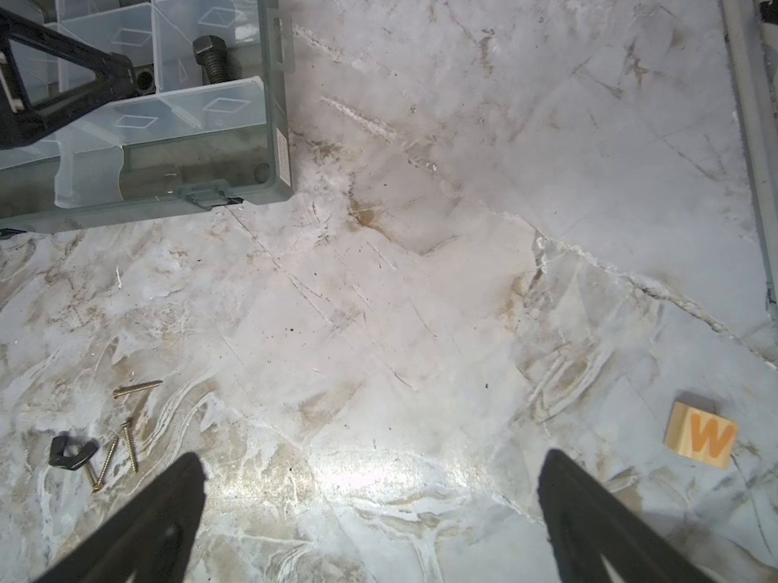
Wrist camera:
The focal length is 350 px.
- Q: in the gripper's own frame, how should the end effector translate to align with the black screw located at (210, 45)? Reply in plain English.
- Approximately 4.8 inches left and 4.5 inches up.
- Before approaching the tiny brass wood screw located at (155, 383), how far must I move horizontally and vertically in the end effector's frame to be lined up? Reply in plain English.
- The alignment correction needed for the tiny brass wood screw located at (155, 383) in the tool frame is 6.9 inches left and 4.6 inches down.
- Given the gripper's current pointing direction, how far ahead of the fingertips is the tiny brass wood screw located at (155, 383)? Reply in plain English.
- The tiny brass wood screw located at (155, 383) is 6.1 inches ahead.
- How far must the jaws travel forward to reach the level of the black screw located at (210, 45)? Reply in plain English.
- About 9.9 inches, forward only.
